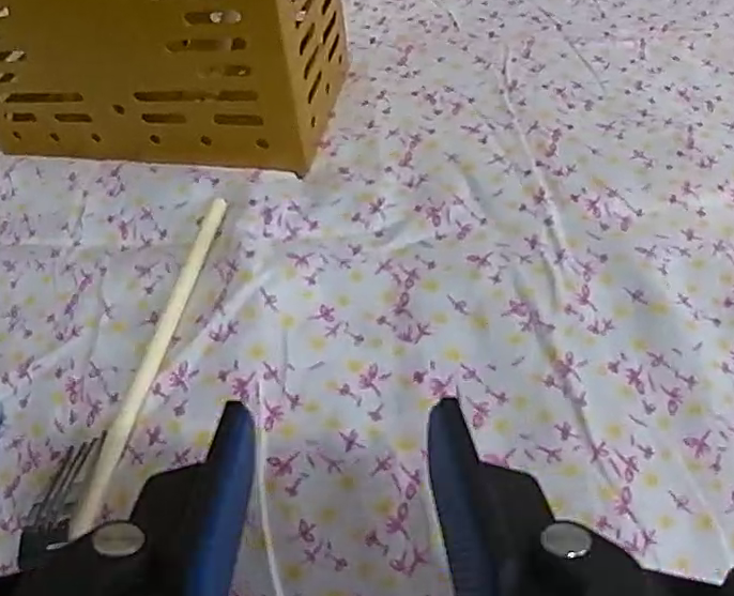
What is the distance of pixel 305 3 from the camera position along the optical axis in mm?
216

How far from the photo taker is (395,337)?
0.628 feet

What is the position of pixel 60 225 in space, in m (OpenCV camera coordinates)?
(-0.116, -0.026, 0.229)

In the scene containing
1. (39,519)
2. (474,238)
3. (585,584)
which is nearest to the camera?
(585,584)

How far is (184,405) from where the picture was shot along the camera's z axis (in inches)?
7.18

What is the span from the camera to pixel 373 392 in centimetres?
18.1

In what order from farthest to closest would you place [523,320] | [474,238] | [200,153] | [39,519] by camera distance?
[200,153] → [474,238] → [523,320] → [39,519]

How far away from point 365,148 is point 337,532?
0.471 ft

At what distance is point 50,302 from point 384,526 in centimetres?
13.4

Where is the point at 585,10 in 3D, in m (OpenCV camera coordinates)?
(0.111, -0.141, 0.294)

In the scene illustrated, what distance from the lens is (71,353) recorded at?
195 millimetres

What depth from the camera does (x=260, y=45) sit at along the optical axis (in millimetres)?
200

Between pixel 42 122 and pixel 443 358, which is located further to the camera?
pixel 42 122

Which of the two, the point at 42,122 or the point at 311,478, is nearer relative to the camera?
the point at 311,478

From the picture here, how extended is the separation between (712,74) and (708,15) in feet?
0.191

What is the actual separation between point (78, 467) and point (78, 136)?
0.143 metres

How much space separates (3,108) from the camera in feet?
0.798

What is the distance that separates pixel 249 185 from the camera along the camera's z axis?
23.3 centimetres

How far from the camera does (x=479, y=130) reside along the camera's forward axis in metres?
0.244

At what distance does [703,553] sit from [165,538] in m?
0.131

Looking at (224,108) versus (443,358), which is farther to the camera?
(224,108)

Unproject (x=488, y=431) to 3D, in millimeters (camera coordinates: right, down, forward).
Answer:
(32, 35, 170)

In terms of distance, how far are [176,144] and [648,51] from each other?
0.213 metres
